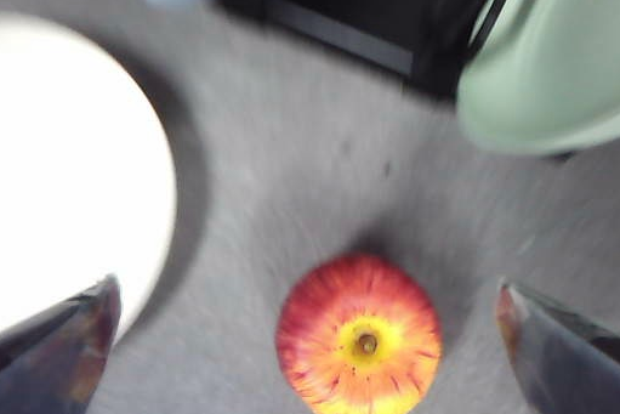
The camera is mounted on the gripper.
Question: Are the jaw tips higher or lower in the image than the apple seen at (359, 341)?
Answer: higher

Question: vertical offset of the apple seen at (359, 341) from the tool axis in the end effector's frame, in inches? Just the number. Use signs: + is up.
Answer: -2.5

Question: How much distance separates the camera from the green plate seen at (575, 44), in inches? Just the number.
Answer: 8.9

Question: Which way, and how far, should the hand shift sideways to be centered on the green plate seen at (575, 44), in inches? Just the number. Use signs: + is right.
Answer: 4.3

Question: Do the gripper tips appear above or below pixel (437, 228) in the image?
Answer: below

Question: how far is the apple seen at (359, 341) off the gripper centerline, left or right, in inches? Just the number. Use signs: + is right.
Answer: 0.8

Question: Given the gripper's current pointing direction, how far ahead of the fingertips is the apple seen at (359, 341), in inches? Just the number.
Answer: 2.6

